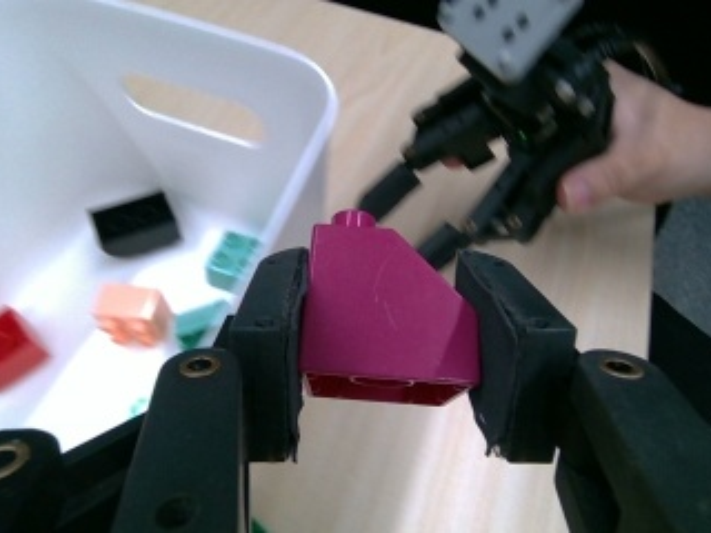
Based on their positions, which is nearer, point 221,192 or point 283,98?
point 283,98

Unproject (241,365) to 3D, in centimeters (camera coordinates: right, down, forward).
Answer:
(-1.8, 1.5, 7.3)

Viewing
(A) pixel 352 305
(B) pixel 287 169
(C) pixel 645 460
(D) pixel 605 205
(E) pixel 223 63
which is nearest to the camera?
(C) pixel 645 460

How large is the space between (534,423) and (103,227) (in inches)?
11.21

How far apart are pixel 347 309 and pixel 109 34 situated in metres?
0.214

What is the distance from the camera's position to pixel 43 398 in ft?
0.843

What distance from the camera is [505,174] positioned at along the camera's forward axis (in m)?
0.242

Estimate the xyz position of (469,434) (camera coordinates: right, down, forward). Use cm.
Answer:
(6.4, 9.4, 27.1)

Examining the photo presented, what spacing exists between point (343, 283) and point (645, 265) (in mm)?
320

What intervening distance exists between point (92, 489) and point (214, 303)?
219mm

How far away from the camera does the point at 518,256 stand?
338mm

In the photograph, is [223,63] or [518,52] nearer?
[518,52]

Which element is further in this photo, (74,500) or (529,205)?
(529,205)

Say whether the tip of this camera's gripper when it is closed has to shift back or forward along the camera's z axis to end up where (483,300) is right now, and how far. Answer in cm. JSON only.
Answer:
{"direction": "back", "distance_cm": 2.4}

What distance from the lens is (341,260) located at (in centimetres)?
10.3

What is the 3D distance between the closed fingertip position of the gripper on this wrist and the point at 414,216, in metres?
0.242

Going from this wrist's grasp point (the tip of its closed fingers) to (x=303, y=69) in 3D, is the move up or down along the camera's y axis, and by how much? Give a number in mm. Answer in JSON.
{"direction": "up", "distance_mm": 90}

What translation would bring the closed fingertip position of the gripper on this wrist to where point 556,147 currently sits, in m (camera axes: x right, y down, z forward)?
(0.088, -0.064, 0.116)

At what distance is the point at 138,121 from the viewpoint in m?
0.269

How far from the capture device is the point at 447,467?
0.261 metres

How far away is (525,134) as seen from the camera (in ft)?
0.784

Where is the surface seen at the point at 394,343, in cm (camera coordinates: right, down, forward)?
(0.7, 1.4, 9.0)

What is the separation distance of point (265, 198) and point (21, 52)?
14.0 cm

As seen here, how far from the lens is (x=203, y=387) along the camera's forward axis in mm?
65

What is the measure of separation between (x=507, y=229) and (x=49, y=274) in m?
0.271

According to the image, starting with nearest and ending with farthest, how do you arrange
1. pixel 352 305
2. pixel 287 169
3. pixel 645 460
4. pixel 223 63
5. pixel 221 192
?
pixel 645 460, pixel 352 305, pixel 223 63, pixel 287 169, pixel 221 192

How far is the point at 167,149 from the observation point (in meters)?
0.281
